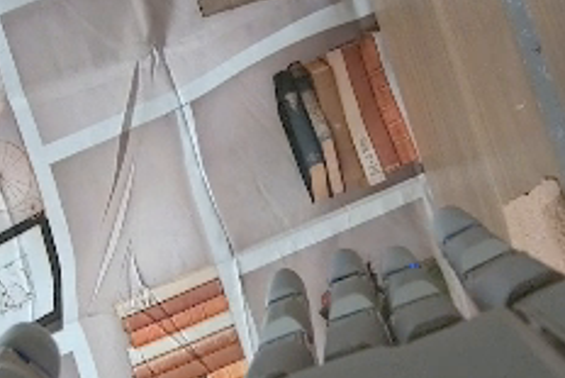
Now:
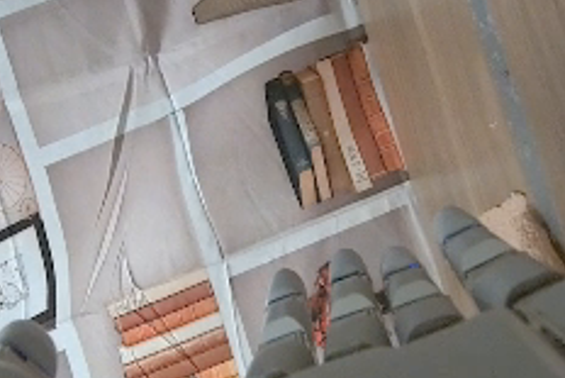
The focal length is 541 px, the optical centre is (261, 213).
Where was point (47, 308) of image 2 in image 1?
[53, 309]
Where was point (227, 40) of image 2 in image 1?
[235, 31]
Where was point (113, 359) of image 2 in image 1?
[121, 360]
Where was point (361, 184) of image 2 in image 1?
[374, 177]
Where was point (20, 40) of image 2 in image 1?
[23, 35]
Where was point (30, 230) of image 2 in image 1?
[35, 229]
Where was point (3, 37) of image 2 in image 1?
[6, 33]
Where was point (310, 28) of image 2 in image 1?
[319, 17]
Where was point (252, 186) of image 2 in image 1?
[261, 181]
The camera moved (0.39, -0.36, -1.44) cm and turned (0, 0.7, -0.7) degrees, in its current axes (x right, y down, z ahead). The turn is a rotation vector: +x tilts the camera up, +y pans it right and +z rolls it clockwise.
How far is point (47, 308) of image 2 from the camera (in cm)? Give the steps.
In image 1: (53, 309)
Lens distortion: small, but non-square pixels can throw off triangulation
Depth ≈ 53.5 cm
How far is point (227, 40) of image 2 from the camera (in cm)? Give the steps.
In image 1: (235, 31)
Lens distortion: small, but non-square pixels can throw off triangulation
Depth ≈ 54.9 cm
